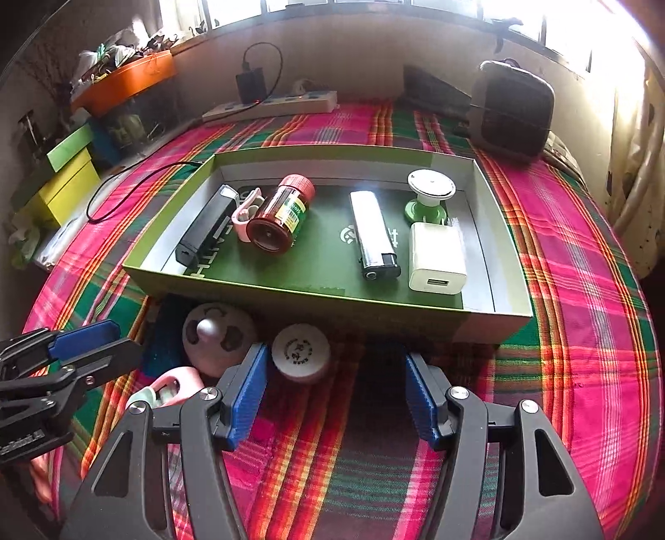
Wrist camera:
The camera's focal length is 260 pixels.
Operator: Report the depth difference of pixel x=352, y=136 with respect to pixel x=530, y=341.
[1] 9cm
[2] 16cm
Robot: 2
Operator: camera to pixel x=372, y=487 distance pls
[1] 6cm
[2] 9cm
Robot: 2
Operator: Check whether pixel x=486, y=153 lies at a greater depth than pixel x=192, y=339.
[1] No
[2] Yes
Robot: 2
